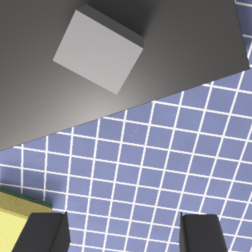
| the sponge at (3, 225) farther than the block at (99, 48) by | 12 cm. |
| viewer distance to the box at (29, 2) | 23 cm. |
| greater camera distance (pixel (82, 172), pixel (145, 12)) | Pixel (82, 172). |
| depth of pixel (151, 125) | 30 cm. |
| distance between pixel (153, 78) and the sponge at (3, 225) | 21 cm. |
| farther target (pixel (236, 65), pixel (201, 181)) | Pixel (201, 181). |
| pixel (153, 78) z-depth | 25 cm. |
